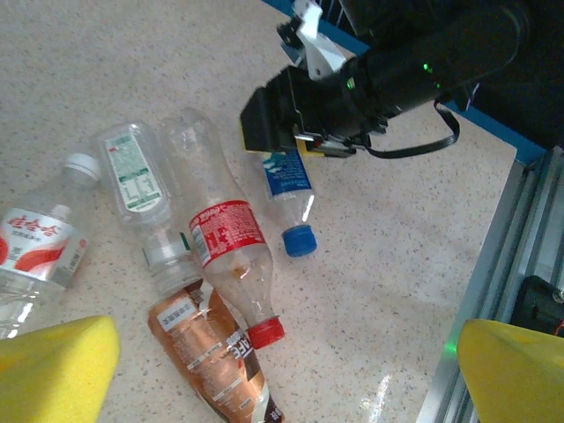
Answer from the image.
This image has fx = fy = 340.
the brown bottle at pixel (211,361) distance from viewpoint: 0.258m
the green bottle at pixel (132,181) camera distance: 0.303m
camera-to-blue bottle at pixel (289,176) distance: 0.335m
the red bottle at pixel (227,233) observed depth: 0.296m
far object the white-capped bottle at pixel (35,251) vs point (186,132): point (186,132)
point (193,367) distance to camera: 0.257m
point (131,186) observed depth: 0.302m
